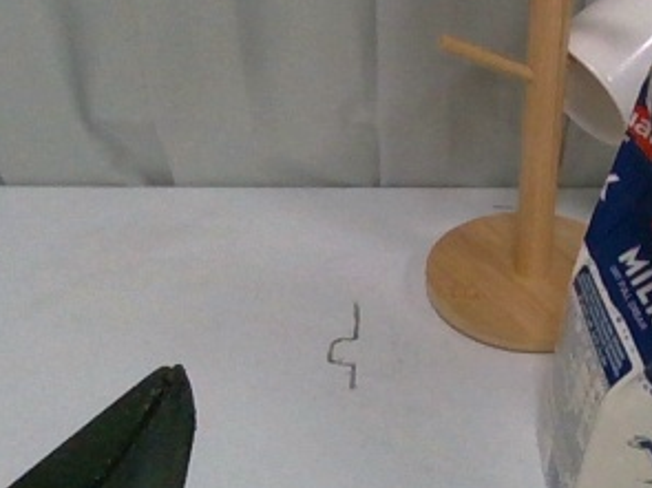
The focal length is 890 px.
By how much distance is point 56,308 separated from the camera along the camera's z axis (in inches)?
21.53

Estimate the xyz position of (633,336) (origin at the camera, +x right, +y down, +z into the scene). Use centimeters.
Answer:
(11.1, 3.4, 31.0)

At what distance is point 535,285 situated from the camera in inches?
19.87

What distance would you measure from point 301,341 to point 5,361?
0.523 feet

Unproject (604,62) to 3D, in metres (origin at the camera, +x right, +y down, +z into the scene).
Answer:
(0.142, -0.093, 0.433)

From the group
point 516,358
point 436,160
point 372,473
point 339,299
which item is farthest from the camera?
point 436,160

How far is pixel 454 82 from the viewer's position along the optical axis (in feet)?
1.814

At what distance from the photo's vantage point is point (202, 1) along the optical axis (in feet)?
1.751

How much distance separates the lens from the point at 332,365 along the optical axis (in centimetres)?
48.7

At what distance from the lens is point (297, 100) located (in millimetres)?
579

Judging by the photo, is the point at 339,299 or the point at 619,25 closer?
the point at 619,25

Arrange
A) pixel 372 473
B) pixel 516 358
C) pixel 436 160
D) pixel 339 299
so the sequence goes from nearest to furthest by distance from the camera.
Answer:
pixel 372 473
pixel 516 358
pixel 339 299
pixel 436 160

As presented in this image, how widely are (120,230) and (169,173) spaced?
58 mm

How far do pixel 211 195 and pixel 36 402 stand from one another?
20.7 cm

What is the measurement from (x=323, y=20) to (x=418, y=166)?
0.128 metres

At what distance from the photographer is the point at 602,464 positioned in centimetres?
34.0

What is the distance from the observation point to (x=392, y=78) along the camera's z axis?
21.75 inches

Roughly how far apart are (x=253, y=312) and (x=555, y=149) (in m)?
0.200

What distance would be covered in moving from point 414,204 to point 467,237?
2.92 inches

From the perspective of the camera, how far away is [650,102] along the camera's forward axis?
0.293 metres

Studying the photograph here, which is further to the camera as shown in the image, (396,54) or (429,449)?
(396,54)

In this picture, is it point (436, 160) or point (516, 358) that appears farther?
point (436, 160)

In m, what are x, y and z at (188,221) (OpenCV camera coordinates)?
(-0.090, -0.016, 0.615)
